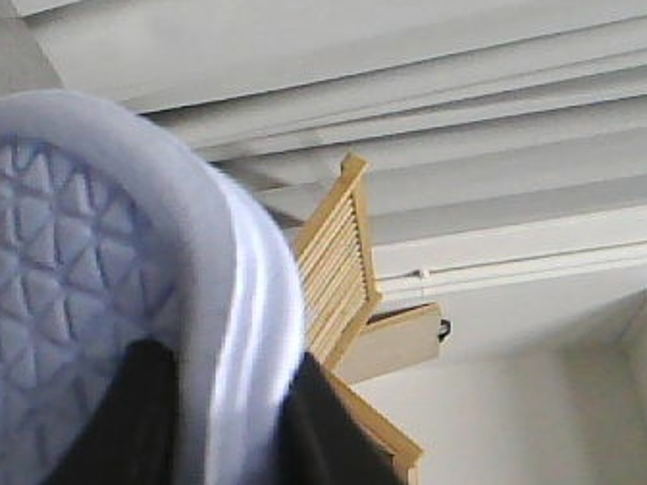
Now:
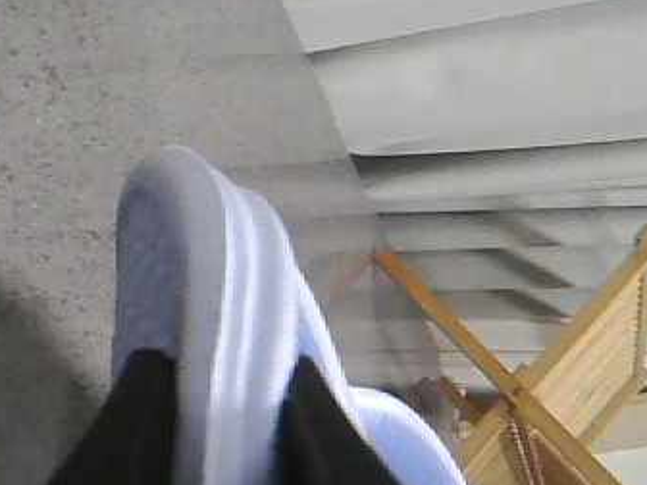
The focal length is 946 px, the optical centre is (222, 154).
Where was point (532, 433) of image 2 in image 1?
hidden
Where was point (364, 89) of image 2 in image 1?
[84, 48]
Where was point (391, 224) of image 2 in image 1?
hidden
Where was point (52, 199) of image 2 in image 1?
out of view
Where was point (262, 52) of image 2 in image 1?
out of view
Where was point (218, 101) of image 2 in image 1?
out of view
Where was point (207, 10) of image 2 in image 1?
out of view
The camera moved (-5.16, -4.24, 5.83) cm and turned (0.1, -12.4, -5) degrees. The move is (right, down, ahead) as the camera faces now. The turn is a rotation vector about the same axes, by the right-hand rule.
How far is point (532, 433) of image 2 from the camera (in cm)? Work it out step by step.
Same point in image 1: hidden, so can't triangulate
Depth by eye ≈ 88.7 cm
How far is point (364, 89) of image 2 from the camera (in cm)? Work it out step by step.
Same point in image 1: (84, 48)
Lens distortion: small
Corrected for the turn = (84, 48) rotated by (-0.1, 12.4, 5) degrees = (299, 48)
Parallax in x = 299 - 364 = -65 px
Pixels from centre = 299 - 222 = 77 px
Depth = (focal length * move right - pixels from centre * move ahead) / parallax = (946 * (-5.16) - 77 * 5.83) / (-65) = (-4881.36 - 448.91) / (-65) = -5330.27 / (-65) = 82.0 cm
